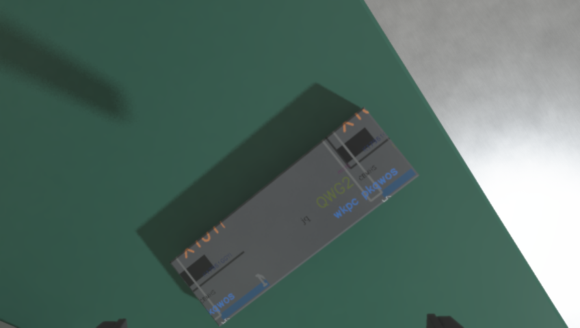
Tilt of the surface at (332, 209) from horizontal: 0 degrees
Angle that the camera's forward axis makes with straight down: 8 degrees
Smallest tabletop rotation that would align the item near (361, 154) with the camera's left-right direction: 39 degrees
